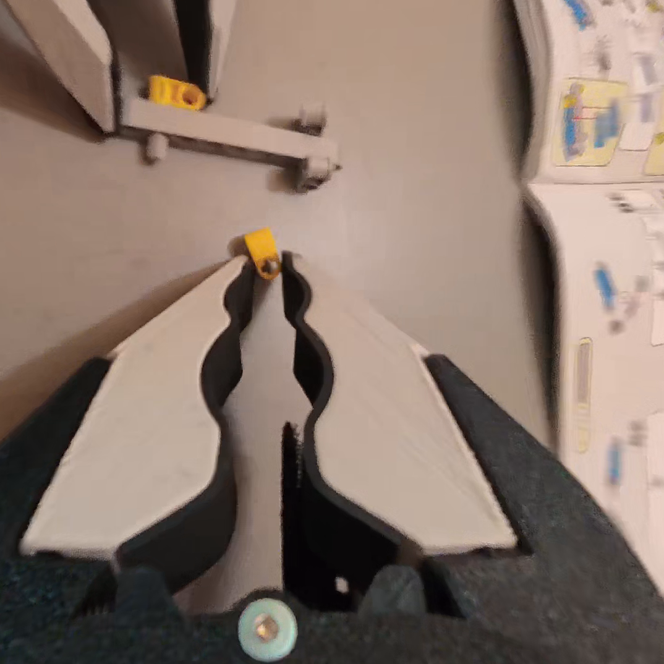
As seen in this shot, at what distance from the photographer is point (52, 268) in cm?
12.7

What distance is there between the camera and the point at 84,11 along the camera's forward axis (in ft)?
0.33

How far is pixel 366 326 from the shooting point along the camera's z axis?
0.10 meters

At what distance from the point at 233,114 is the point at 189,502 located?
124mm

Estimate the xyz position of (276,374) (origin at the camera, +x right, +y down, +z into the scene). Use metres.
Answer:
(-0.019, 0.013, 0.159)

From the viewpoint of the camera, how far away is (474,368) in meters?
0.20

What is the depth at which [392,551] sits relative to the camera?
0.07 metres

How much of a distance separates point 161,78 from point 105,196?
37 mm

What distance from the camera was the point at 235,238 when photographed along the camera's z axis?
152mm

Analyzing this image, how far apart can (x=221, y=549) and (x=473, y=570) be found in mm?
36

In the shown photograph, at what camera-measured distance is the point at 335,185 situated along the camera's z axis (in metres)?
0.17

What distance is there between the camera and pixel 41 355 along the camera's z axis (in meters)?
0.13

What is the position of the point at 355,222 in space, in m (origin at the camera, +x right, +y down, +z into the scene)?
(0.007, -0.038, 0.173)

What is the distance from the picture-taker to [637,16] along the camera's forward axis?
8.61 inches

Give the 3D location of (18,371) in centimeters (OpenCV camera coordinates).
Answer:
(-8.3, 1.0, 12.3)
